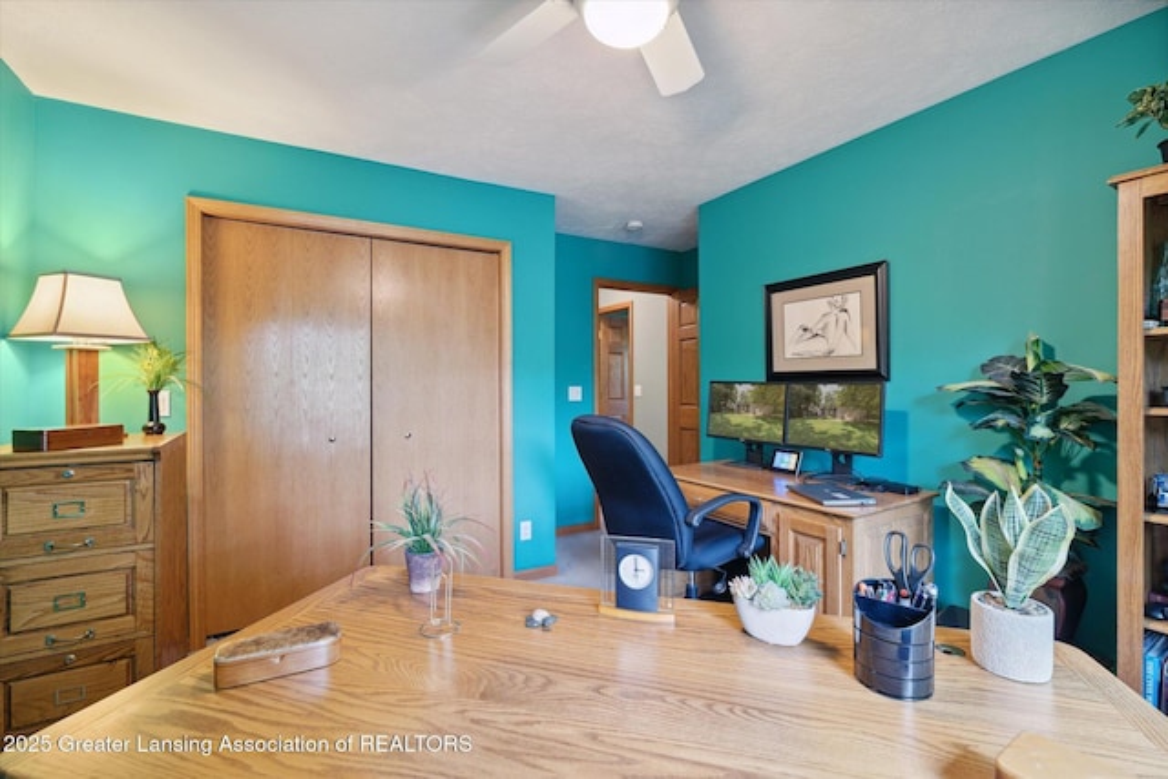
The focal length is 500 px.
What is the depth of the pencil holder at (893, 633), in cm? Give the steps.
Edges: (896, 588), (896, 699)
Actual span ≈ 17.4 cm
Span in pixels = 699 − 588 = 111 px
Depth = focal length × actual span ÷ span in pixels = 500 × 17.4 ÷ 111 = 78.4 cm
